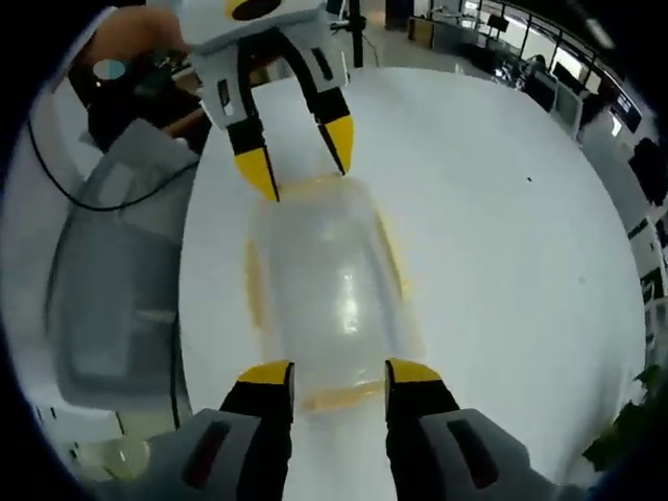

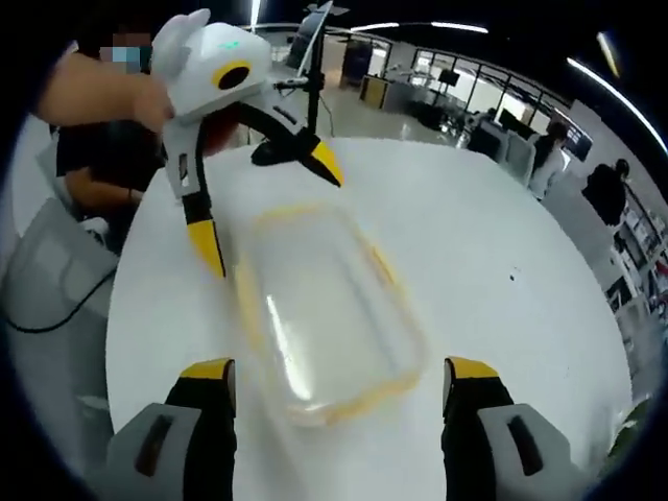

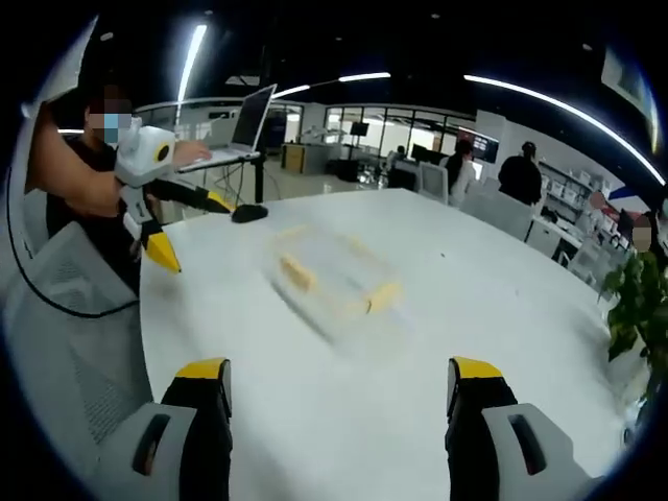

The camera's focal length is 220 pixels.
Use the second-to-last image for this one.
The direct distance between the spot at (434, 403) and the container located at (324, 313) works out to 5.8 in.
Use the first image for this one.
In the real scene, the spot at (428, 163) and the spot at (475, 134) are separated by 6.9 in, point to point.
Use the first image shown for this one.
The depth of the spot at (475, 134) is 12.7 in.
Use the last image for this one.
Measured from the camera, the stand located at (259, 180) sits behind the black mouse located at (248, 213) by 12.6 in.
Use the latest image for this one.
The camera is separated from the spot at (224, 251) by 15.5 in.
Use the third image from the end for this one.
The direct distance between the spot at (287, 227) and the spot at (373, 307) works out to 5.3 in.
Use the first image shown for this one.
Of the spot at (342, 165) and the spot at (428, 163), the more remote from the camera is the spot at (428, 163).
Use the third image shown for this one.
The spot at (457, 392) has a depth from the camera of 3.0 in.
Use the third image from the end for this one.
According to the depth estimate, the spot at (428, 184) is 10.7 in from the camera.
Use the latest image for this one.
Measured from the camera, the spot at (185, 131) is 143.5 in away.
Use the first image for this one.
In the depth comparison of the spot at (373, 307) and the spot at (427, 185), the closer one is the spot at (373, 307).
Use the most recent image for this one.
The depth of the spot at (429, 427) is 6.2 in.
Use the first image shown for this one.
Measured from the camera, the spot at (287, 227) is 10.1 in away.
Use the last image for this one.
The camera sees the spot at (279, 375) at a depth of 8.0 in.
